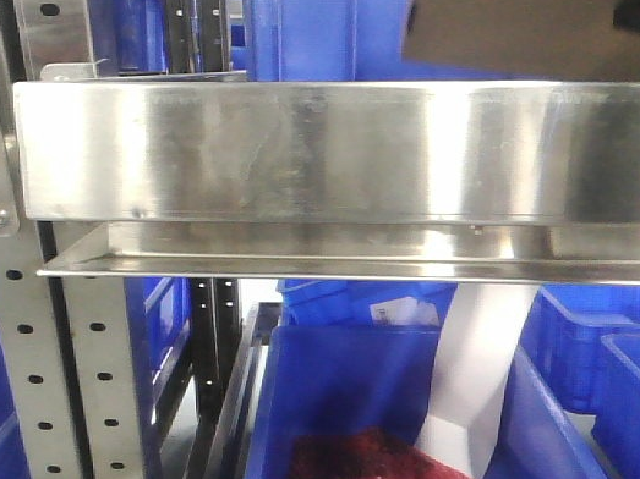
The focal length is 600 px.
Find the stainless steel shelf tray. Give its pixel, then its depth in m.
(466, 181), 0.293 m
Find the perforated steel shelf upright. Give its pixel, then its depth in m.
(69, 369), 0.504 m
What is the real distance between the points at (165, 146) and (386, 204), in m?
0.113
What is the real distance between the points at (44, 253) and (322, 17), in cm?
31.0
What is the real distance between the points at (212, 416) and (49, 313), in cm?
89.2
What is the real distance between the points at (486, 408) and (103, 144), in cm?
73.6
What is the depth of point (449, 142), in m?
0.288
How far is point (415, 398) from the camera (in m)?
0.919
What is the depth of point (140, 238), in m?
0.343
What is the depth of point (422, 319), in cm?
94.4
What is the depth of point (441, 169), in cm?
29.2
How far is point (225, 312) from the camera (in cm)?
128.6
